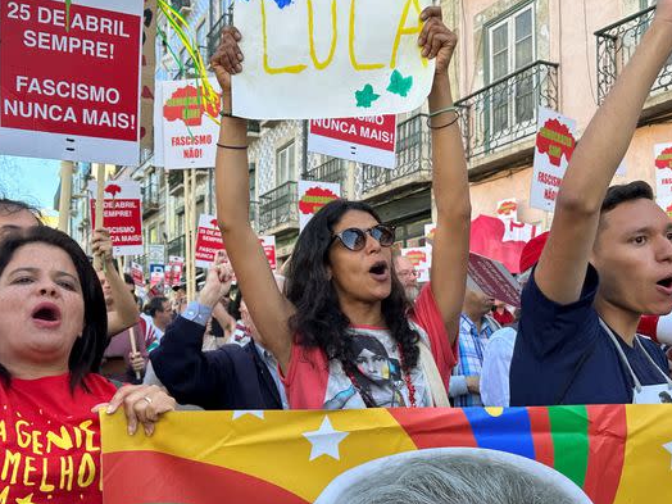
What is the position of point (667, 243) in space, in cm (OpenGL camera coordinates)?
(89, 2, -222)

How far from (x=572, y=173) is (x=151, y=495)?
3.67 feet

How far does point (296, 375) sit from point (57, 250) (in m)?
0.75

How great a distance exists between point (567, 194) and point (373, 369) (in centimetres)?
78

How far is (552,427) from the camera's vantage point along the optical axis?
172cm

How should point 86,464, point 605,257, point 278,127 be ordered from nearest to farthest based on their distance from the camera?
1. point 86,464
2. point 605,257
3. point 278,127

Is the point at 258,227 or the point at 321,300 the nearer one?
the point at 321,300

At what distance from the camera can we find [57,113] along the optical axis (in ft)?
10.0

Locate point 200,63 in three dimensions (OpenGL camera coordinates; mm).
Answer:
(-721, 1000, -4303)

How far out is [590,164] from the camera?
1773 millimetres

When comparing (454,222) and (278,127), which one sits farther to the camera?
(278,127)

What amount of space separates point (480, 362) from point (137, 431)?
3.68 meters

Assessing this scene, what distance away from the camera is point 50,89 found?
305 centimetres

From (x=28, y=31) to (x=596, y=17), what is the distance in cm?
1106

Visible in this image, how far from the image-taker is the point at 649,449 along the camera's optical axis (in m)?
1.79

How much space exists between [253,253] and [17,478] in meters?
1.03

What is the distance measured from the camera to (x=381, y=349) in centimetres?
237

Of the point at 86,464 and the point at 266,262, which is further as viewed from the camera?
the point at 266,262

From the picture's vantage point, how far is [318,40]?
2.65 metres

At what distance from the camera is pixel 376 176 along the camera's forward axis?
59.2 feet

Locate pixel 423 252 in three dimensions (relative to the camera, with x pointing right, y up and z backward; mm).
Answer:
(1019, -5, -9492)

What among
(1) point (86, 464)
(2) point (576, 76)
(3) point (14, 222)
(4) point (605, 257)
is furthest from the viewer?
(2) point (576, 76)

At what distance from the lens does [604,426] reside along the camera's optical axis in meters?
1.76
